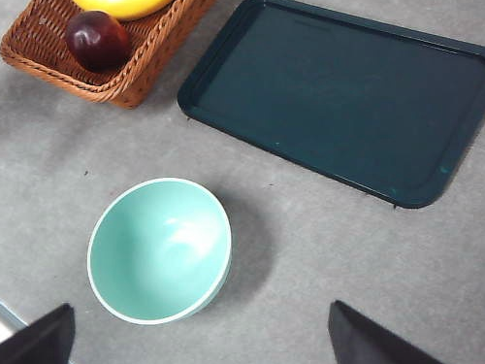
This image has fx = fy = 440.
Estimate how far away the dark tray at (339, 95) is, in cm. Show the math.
True span ≈ 27.0 cm
Edge pixels: (218, 33), (472, 139)
Span in the image = √((472 - 218)² + (139 - 33)²) = 275 px
Depth = focal length × true span / span in the image = 440 × 27.0 / 275 = 43.2 cm
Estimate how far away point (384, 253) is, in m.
0.342
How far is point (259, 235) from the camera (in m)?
0.379
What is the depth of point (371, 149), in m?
0.375
